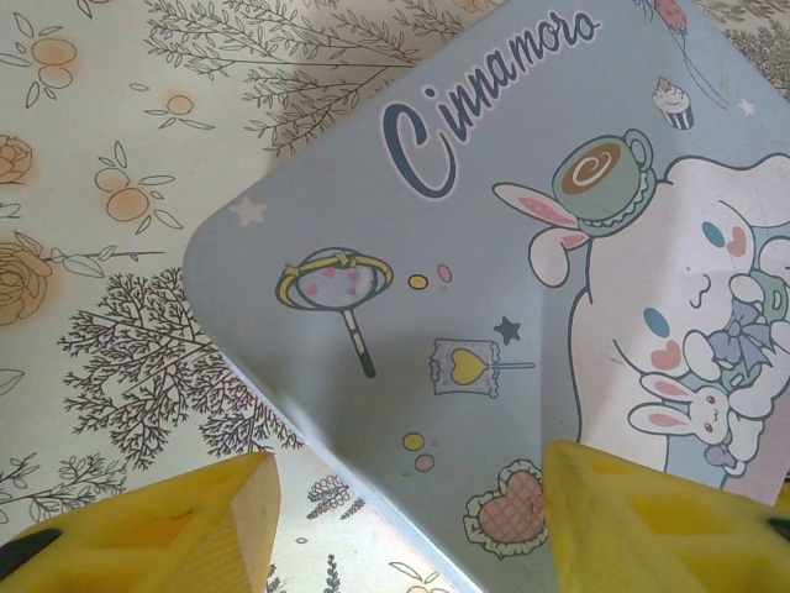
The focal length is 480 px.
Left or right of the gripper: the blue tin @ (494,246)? right
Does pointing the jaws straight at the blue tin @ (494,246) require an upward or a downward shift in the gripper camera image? up
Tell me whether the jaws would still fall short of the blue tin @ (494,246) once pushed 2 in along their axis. No
